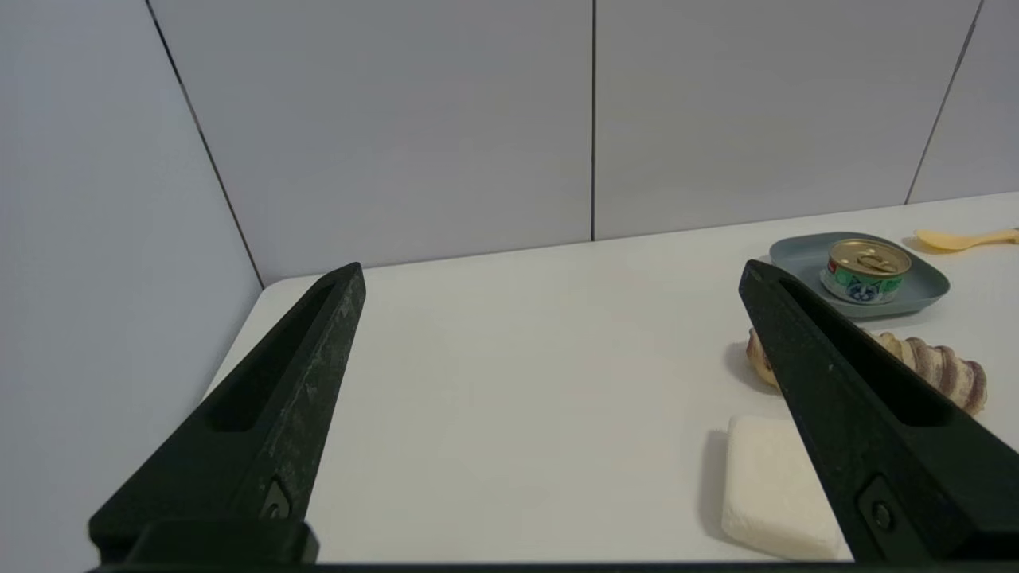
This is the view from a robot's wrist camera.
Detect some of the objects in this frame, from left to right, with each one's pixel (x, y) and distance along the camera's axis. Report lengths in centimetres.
1. white rectangular block: [775, 502], 28.8 cm
2. gray plastic tray: [804, 257], 53.6 cm
3. tin can: [860, 271], 45.1 cm
4. yellow spoon: [944, 241], 54.1 cm
5. brown striped bread: [963, 382], 33.5 cm

